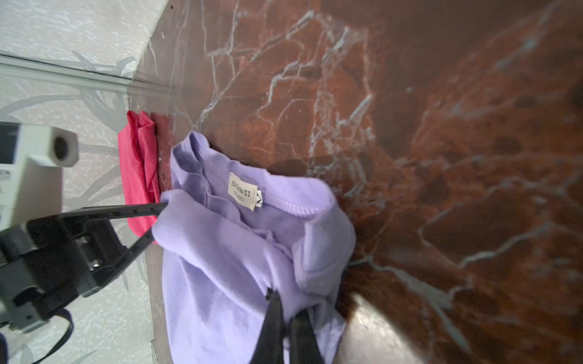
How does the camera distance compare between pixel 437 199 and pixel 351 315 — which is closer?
pixel 437 199

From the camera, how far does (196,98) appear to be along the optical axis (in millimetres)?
202

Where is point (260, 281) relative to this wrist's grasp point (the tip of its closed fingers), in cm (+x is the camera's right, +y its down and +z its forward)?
(-1.1, -0.4, 0.9)

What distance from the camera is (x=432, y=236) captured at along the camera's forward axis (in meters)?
0.069

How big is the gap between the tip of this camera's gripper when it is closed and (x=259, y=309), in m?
0.017

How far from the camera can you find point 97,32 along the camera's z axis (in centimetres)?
36.0

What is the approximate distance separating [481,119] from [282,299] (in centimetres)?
8.8

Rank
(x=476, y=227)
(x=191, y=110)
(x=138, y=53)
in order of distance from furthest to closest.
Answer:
1. (x=138, y=53)
2. (x=191, y=110)
3. (x=476, y=227)

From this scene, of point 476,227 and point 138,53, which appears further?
point 138,53

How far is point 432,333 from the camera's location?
2.84 inches

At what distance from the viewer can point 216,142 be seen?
18.0 cm

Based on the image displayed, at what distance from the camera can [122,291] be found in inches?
23.46

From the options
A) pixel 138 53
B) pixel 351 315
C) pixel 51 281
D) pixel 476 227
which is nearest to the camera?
pixel 476 227

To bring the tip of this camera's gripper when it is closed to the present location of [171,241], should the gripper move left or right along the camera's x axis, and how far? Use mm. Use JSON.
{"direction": "left", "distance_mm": 73}

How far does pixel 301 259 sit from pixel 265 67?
0.340ft

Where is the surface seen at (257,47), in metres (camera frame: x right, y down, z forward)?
(-0.017, -0.078, 0.126)

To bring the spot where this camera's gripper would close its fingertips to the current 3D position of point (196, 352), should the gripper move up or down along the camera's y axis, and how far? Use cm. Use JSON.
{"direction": "down", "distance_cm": 8.8}

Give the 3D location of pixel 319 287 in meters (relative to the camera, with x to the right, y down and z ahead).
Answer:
(0.015, 0.043, 0.089)

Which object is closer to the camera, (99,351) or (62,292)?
(62,292)

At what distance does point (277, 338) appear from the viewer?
66mm

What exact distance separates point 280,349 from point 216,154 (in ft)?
0.463

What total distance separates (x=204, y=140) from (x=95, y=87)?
1.814ft

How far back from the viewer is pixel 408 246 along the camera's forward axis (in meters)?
0.075

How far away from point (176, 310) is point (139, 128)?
262 mm

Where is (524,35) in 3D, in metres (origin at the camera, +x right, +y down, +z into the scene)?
(0.060, -0.034, 0.051)

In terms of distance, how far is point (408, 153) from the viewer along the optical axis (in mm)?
72

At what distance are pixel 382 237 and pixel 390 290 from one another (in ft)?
0.066
